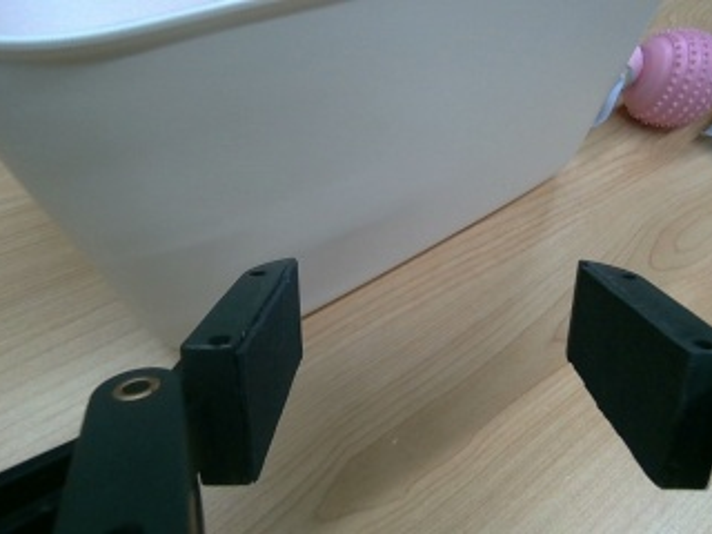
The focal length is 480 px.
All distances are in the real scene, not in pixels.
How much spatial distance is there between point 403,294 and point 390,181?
78 mm

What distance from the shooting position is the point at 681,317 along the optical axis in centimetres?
7.4

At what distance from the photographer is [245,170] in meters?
0.13

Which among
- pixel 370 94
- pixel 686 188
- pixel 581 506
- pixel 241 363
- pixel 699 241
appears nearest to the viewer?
pixel 241 363

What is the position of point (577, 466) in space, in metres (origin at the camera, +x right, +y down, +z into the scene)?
(0.090, 0.081, 0.189)

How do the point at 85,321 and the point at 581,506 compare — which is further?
the point at 85,321

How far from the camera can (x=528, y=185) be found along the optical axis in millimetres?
249

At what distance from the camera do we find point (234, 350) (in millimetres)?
71

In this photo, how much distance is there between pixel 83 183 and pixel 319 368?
126mm

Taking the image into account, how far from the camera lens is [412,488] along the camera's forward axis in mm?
185

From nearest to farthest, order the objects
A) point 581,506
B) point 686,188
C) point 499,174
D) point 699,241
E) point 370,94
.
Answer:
point 370,94 → point 581,506 → point 499,174 → point 699,241 → point 686,188

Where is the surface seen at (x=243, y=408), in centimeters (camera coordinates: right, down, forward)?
(-1.6, 2.1, 7.2)

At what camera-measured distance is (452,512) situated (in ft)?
0.59

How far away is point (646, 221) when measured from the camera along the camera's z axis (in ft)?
0.86

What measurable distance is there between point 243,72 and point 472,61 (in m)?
0.07

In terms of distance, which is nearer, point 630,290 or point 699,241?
point 630,290

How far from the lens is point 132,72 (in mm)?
91

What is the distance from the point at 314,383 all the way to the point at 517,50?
0.15 metres

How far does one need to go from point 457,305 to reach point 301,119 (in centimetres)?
13.6

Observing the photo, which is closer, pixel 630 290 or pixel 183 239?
pixel 630 290

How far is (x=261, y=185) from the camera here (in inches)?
5.26

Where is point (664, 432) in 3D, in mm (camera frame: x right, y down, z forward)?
(47, 25, 69)

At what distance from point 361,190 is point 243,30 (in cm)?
7.4
